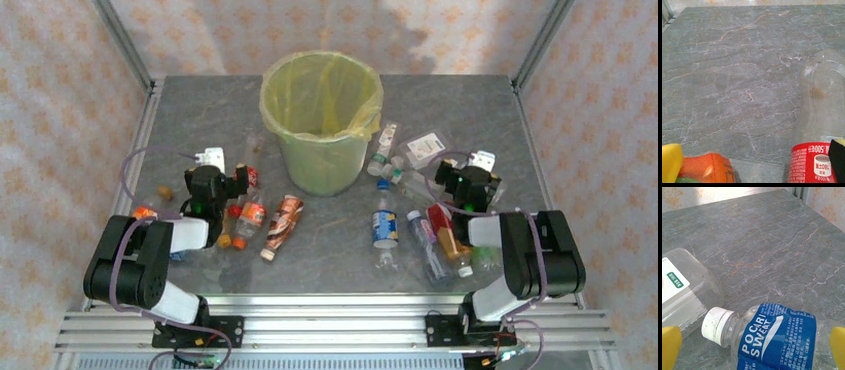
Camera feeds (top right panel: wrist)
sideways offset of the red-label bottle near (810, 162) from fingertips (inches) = right 1.6
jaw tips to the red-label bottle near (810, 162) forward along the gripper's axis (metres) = 0.007
